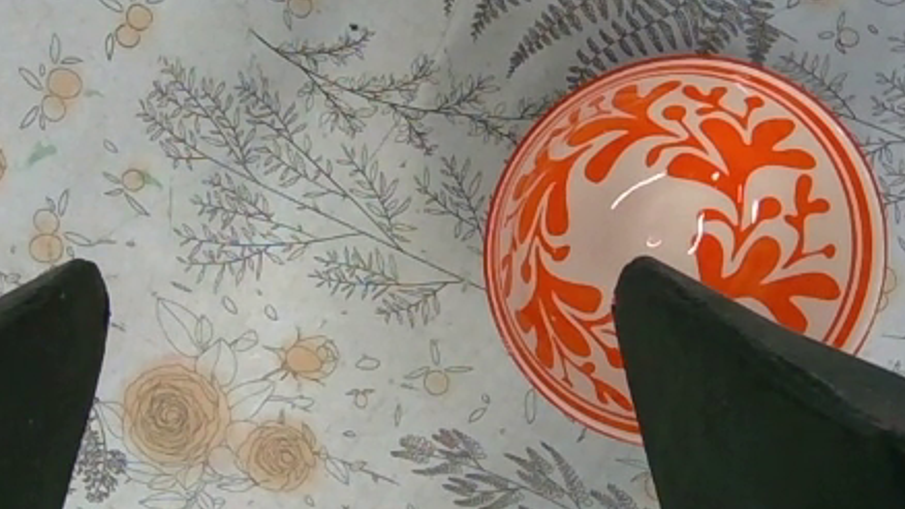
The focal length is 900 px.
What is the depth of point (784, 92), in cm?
25.4
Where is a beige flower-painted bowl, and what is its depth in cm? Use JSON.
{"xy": [687, 166], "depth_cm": 29.7}
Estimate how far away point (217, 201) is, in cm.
32.5
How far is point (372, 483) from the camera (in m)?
0.329
